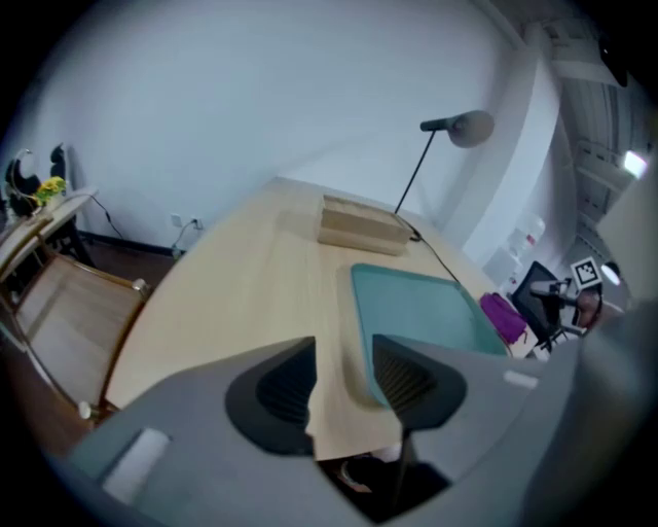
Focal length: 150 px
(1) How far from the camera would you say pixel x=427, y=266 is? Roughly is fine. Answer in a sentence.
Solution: Measured from the camera, pixel x=427, y=266 is 39 centimeters away.
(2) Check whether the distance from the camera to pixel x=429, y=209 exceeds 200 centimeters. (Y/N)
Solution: N.
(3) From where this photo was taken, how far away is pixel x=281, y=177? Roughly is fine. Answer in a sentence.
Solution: The estimated depth of pixel x=281, y=177 from the camera is 77 centimeters.
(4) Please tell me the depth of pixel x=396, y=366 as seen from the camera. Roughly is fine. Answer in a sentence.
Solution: Pixel x=396, y=366 lies at roughly 8 centimeters from the camera.
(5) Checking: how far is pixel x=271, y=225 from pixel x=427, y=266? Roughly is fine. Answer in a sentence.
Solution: The distance of pixel x=271, y=225 from pixel x=427, y=266 is about 42 centimeters.
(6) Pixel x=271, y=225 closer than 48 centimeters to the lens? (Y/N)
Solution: Y.
